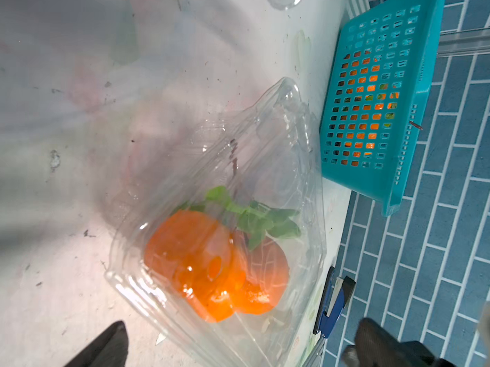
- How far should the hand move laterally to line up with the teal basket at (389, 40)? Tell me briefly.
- Something like 170 mm right.
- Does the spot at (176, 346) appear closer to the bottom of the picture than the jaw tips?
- Yes.
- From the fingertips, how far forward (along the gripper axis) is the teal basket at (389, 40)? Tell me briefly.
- Approx. 249 mm.
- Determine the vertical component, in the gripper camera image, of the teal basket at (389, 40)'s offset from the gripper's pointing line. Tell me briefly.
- Nudge it 110 mm up.
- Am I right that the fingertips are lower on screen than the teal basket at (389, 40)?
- Yes.
